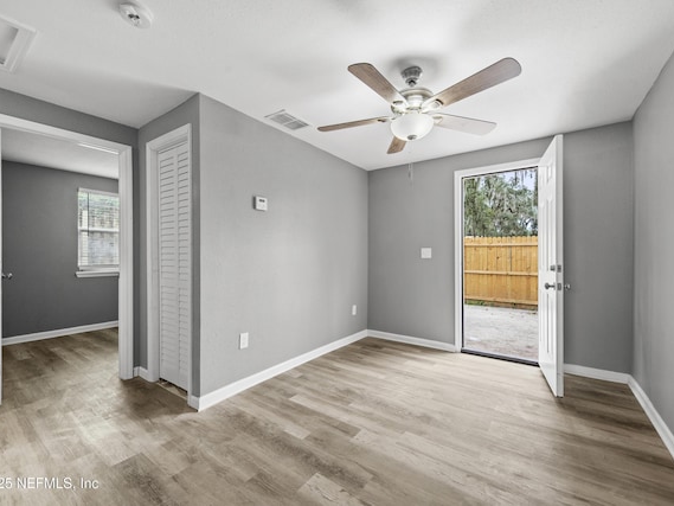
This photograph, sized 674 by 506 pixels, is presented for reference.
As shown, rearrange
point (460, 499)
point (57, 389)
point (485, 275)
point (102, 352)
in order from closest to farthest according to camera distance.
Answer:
point (460, 499) → point (57, 389) → point (102, 352) → point (485, 275)

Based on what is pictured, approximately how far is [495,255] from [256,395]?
545 centimetres

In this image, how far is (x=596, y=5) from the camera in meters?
1.45

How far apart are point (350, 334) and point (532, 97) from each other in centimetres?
318

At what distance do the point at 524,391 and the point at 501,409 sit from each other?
1.46 ft

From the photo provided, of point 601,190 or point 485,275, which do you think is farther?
point 485,275

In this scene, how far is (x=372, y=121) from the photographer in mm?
2078

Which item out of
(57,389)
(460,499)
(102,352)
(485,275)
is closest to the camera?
(460,499)

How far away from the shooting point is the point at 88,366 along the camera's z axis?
131 inches

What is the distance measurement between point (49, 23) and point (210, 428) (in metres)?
2.51

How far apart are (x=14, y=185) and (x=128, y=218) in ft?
8.60

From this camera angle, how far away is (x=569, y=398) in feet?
8.10

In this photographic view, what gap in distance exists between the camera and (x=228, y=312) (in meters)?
2.61

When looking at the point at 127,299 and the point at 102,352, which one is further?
the point at 102,352

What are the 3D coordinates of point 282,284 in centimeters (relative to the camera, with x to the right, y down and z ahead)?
(-54, 32, 314)

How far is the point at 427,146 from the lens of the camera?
3407 millimetres

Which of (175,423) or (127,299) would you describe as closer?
(175,423)

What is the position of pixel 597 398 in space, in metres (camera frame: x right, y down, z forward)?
(2.12, 1.18, 2.45)

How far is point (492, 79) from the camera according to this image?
1.56 m

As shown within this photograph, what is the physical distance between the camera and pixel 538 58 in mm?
1868

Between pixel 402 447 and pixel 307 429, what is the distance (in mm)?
635

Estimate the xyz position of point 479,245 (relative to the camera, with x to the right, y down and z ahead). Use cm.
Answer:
(299, -15, 641)

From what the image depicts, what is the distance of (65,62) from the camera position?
204 cm
